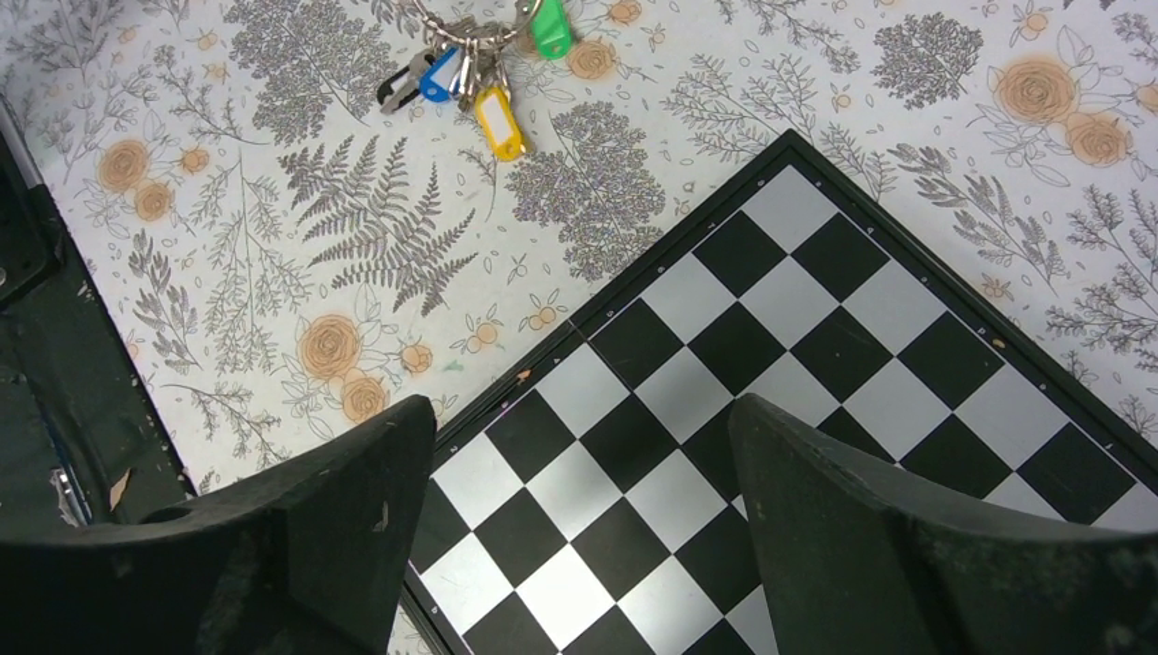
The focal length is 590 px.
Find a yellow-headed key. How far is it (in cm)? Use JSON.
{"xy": [492, 105], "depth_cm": 35.4}
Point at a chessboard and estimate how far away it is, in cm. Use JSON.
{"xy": [789, 303], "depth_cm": 29.7}
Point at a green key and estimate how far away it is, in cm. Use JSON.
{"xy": [548, 26], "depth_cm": 37.2}
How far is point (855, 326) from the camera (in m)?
0.289
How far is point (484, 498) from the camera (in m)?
0.300
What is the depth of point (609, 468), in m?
0.293
